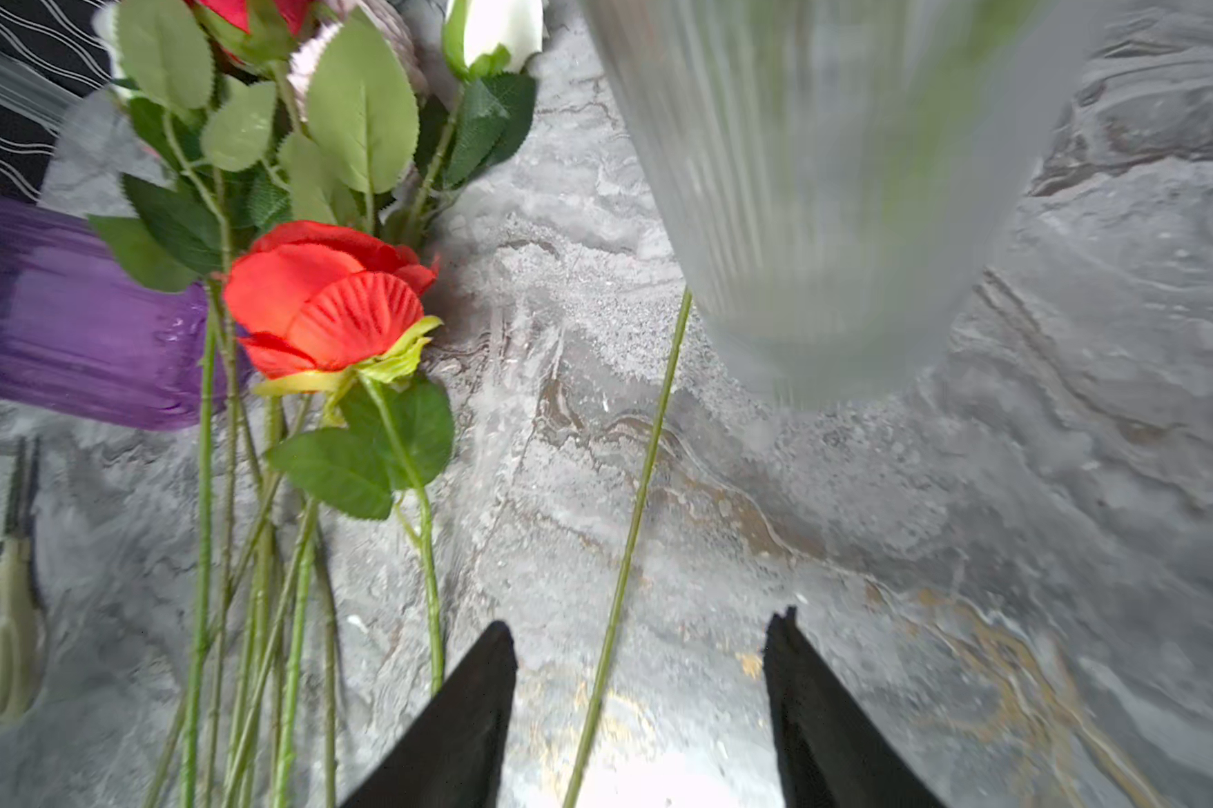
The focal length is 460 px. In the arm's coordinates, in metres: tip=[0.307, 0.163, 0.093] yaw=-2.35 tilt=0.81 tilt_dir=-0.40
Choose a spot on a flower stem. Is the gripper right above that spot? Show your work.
Flower stem: at (683, 314)
Where the gripper would land: (718, 588)
Error right in the picture ≈ -0.009 m
Error up in the picture ≈ 0.101 m
Picture right, in the arm's axes = (cos(yaw), sin(yaw)) = (cos(-2.35), sin(-2.35)) = (-0.703, -0.711)
Picture up, in the arm's axes = (-sin(yaw), cos(yaw)) = (0.711, -0.703)
Move = error right × picture right + error up × picture up = -0.009 × (-0.703, -0.711) + 0.101 × (0.711, -0.703) = (0.078, -0.065) m
Goal = tip + move = (0.307, 0.163) + (0.078, -0.065) = (0.385, 0.098) m
Length of the move = √(0.078² + (-0.065)²) = 0.102 m
Lined up (within 0.02 m)? 0.102 ≥ 0.02, so no
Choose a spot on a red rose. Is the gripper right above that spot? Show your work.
Red rose: at (324, 288)
Where the gripper would land: (718, 588)
Error right in the picture ≈ -0.137 m
Error up in the picture ≈ 0.107 m
Picture right, in the arm's axes = (cos(yaw), sin(yaw)) = (cos(-2.35), sin(-2.35)) = (-0.703, -0.711)
Picture up, in the arm's axes = (-sin(yaw), cos(yaw)) = (0.711, -0.703)
Move = error right × picture right + error up × picture up = -0.137 × (-0.703, -0.711) + 0.107 × (0.711, -0.703) = (0.172, 0.022) m
Goal = tip + move = (0.307, 0.163) + (0.172, 0.022) = (0.479, 0.185) m
Length of the move = √(0.172² + 0.022²) = 0.173 m
Lined up (within 0.02 m)? 0.173 ≥ 0.02, so no
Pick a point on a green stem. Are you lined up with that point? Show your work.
Green stem: at (370, 383)
Where the gripper would land: (718, 588)
Error right in the picture ≈ -0.142 m
Error up in the picture ≈ 0.079 m
Picture right, in the arm's axes = (cos(yaw), sin(yaw)) = (cos(-2.35), sin(-2.35)) = (-0.703, -0.711)
Picture up, in the arm's axes = (-sin(yaw), cos(yaw)) = (0.711, -0.703)
Move = error right × picture right + error up × picture up = -0.142 × (-0.703, -0.711) + 0.079 × (0.711, -0.703) = (0.156, 0.045) m
Goal = tip + move = (0.307, 0.163) + (0.156, 0.045) = (0.463, 0.208) m
Length of the move = √(0.156² + 0.045²) = 0.162 m
Lined up (within 0.02 m)? 0.162 ≥ 0.02, so no
